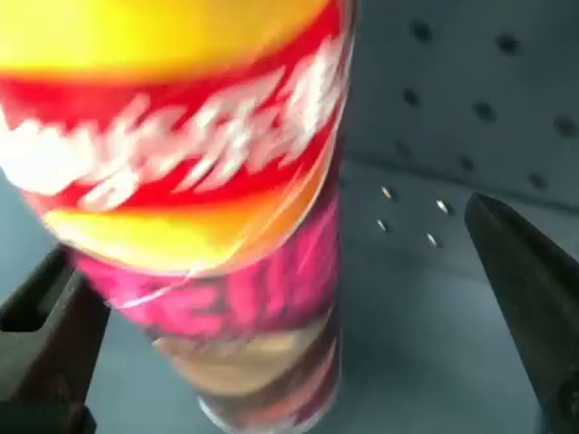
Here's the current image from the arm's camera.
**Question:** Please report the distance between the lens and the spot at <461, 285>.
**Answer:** 22.3 centimeters

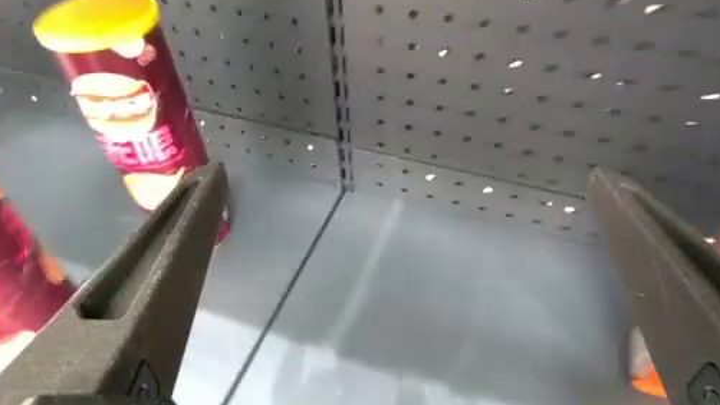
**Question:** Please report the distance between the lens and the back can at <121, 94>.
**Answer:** 30.1 centimeters

